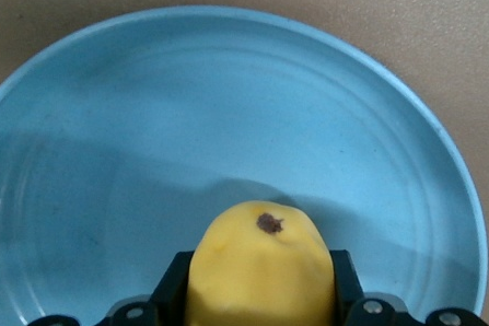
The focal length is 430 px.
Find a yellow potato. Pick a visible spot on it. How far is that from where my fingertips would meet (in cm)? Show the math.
Where the fingertips would meet: at (264, 282), depth ≈ 16.4 cm
Yellow potato: at (257, 286), depth ≈ 12.0 cm
Forward = object depth - fingertip depth = 12.0 - 16.4 = -4.4 cm
Right of the fingertips ≈ 0.1 cm
Down from the fingertips ≈ -1.5 cm
Distance = √(forward² + right² + down²) = √((-4.4)² + 0.1² + (-1.5)²) = 4.6 cm
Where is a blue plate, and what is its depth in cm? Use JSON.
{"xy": [213, 105], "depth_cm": 15.1}
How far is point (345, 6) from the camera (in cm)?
14.6
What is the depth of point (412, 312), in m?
0.163
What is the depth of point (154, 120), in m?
0.154
